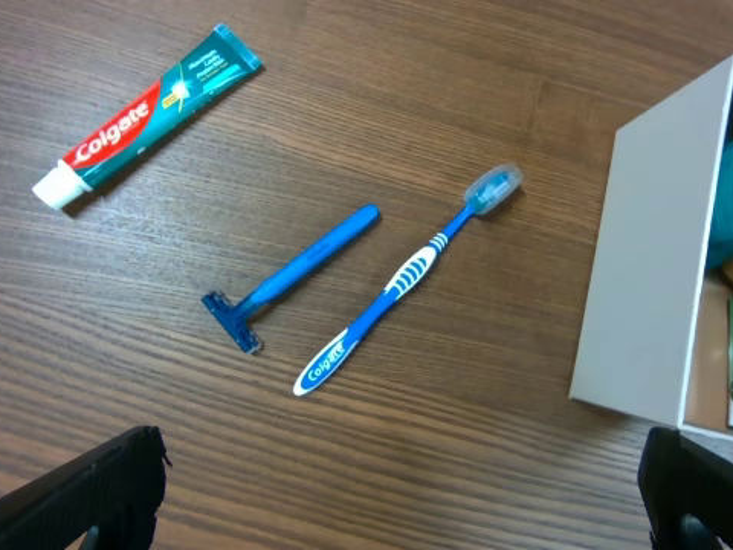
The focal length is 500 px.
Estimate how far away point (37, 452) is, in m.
0.264
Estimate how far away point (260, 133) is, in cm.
30.1
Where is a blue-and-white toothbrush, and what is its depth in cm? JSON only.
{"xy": [498, 184], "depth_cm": 30.1}
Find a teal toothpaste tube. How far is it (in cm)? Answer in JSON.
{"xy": [223, 61], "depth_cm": 29.3}
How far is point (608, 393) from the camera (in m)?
0.272
